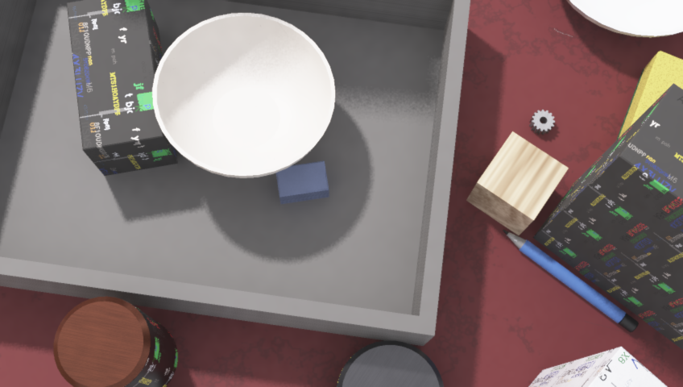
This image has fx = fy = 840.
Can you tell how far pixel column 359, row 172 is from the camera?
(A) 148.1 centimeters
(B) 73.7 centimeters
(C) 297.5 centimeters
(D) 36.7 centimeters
B
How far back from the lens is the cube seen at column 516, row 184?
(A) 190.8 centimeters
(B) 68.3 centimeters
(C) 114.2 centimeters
B
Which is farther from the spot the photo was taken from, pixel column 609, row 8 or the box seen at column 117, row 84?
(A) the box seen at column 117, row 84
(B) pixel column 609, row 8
B
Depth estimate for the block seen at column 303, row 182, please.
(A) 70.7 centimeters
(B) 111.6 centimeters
A
